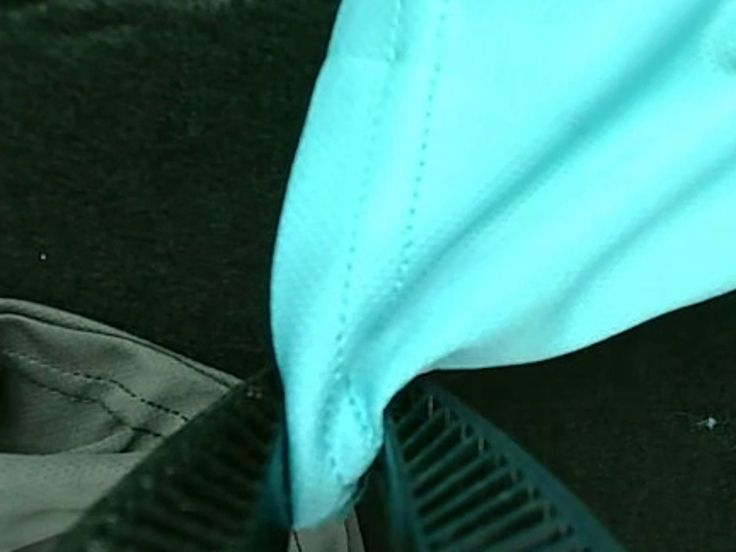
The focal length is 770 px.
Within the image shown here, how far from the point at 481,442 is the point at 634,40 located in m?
0.075

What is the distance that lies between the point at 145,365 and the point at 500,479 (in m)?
0.101

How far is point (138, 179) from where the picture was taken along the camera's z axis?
0.164m

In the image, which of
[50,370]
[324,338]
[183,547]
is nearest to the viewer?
[183,547]

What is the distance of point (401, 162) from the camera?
0.425 ft

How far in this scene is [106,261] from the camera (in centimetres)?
17.2

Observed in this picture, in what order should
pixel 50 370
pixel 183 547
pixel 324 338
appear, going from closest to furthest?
pixel 183 547
pixel 324 338
pixel 50 370

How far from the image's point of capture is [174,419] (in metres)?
0.180

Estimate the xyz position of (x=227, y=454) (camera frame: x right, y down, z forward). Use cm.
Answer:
(-1.9, 2.4, 10.8)

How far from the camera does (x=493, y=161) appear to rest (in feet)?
0.430

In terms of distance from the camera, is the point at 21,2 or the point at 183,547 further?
the point at 21,2

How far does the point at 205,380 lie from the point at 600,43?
11.0 centimetres

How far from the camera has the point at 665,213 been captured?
0.141 m

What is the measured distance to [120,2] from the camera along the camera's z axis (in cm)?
15.1

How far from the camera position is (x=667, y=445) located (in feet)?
0.628

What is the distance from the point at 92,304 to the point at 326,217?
7.2 centimetres

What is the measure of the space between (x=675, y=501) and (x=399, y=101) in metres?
0.133

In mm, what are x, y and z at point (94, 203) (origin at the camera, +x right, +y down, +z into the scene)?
(-57, -15, 167)

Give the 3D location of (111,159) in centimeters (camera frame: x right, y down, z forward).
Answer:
(-5.3, -2.4, 16.3)

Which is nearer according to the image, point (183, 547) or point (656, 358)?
point (183, 547)

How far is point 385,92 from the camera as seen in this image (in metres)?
0.131
